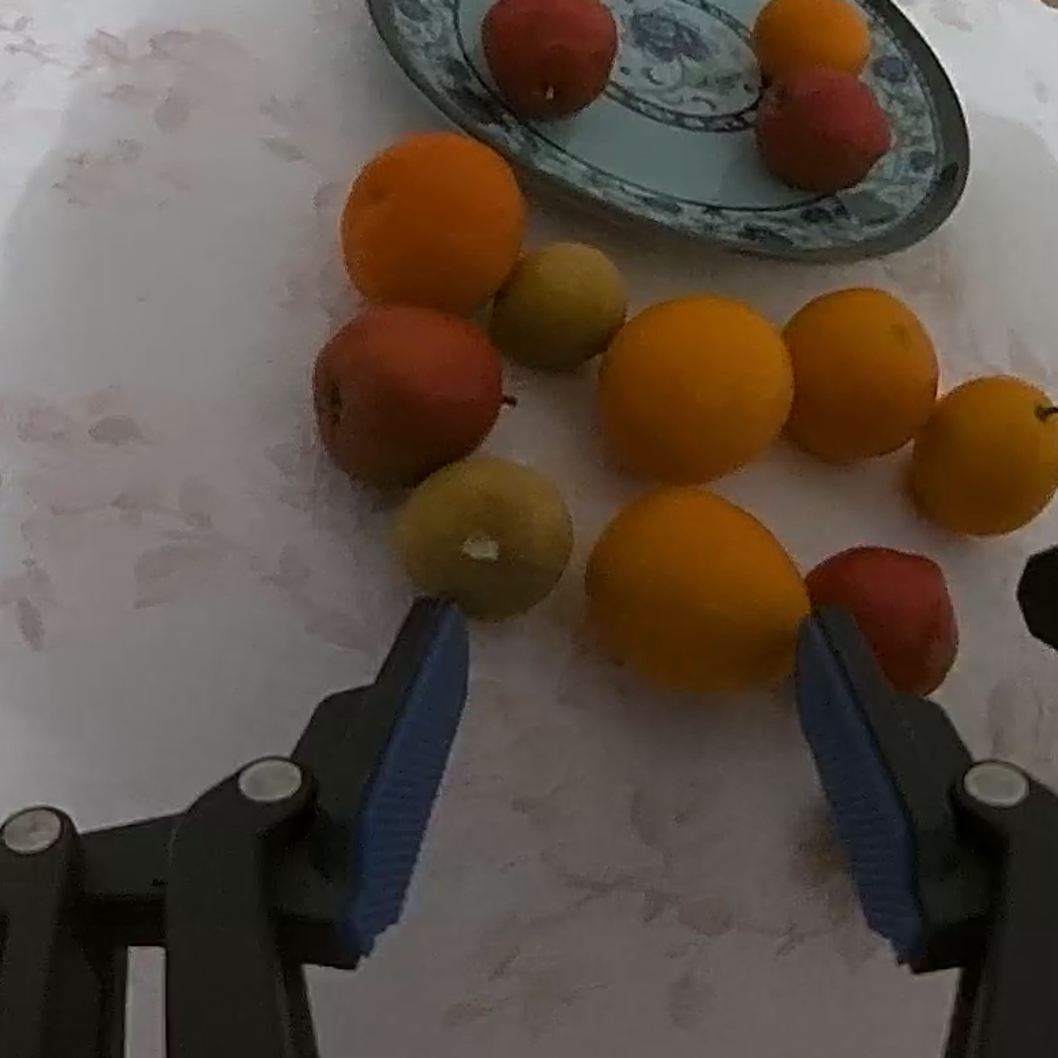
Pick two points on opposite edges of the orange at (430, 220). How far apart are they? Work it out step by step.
Physical size: about 3.3 cm
Endpoints: (343, 207), (523, 234)
Size in the image = sqrt((523 - 343)^2 + (234 - 207)^2) = 182 px
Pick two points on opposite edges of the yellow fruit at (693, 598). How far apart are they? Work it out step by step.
Physical size: about 3.0 cm
Endpoints: (666, 685), (725, 501)
Size in the image = sqrt((725 - 666)^2 + (685 - 501)^2) = 193 px
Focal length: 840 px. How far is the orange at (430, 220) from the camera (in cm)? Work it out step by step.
Depth = focal length * physical size / size in the image = 840 * 3.3 / 182 = 15.2 cm
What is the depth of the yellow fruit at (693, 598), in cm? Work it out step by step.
Depth = focal length * physical size / size in the image = 840 * 3.0 / 193 = 13.1 cm
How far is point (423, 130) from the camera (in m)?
0.183
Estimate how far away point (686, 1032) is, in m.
0.111
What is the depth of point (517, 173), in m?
0.166
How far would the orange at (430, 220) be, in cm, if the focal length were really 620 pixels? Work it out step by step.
Depth = focal length * physical size / size in the image = 620 * 3.3 / 182 = 11.2 cm
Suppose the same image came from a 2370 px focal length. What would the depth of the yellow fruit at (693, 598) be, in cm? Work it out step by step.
Depth = focal length * physical size / size in the image = 2370 * 3.0 / 193 = 36.8 cm
